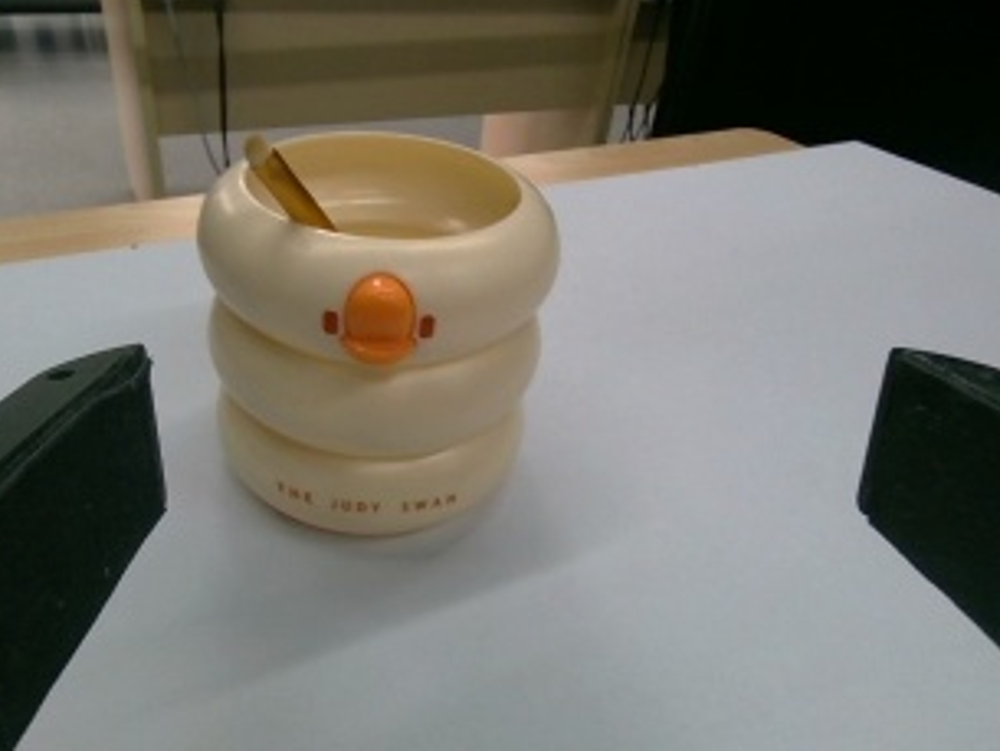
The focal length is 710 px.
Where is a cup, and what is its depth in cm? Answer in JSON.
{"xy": [378, 329], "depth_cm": 16.7}
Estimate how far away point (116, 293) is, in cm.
32.5
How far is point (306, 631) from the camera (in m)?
0.195
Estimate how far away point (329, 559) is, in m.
0.215
